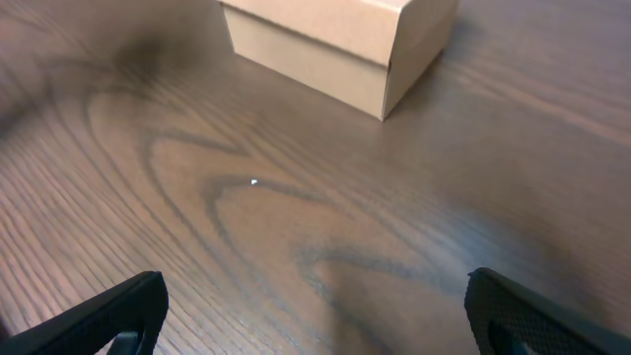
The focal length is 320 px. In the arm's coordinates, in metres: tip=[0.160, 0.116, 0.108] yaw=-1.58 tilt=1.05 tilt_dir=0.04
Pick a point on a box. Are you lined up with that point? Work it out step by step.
Box: pixel (356, 47)
Where the gripper would land, going straight down: (328, 349)
Error right in the image: about 0.029 m
Error up in the image: about 0.197 m
Image right, in the arm's axes = (cos(yaw), sin(yaw)) = (cos(-1.58), sin(-1.58)) = (-0.009, -1.000)
Image up, in the arm's axes = (-sin(yaw), cos(yaw)) = (1.000, -0.009)
Move = error right * image right + error up * image up = 0.029 * (-0.009, -1.000) + 0.197 * (1.000, -0.009) = (0.197, -0.031) m
Goal = tip + move = (0.160, 0.116) + (0.197, -0.031) = (0.357, 0.085) m
Distance to move = sqrt(0.197^2 + (-0.031)^2) = 0.199 m
Lined up (within 0.02 m)? 0.199 >= 0.02, so no
